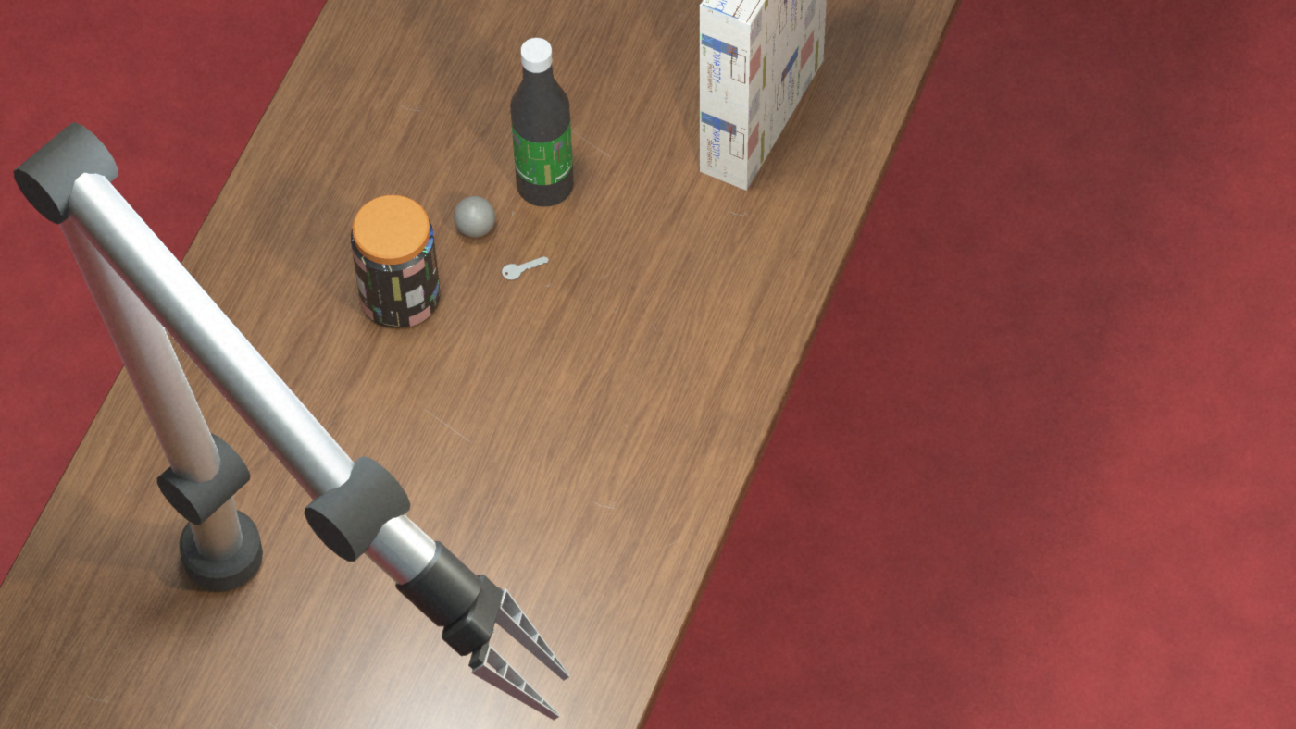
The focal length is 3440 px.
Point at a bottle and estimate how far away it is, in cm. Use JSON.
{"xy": [541, 129], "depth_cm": 345.6}
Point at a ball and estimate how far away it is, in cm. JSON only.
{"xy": [474, 216], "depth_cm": 352.1}
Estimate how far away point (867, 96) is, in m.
3.642
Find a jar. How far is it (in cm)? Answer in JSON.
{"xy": [395, 261], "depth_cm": 339.3}
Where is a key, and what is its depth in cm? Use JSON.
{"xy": [519, 269], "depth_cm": 353.0}
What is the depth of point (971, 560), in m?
4.261
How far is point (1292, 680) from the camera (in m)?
4.169
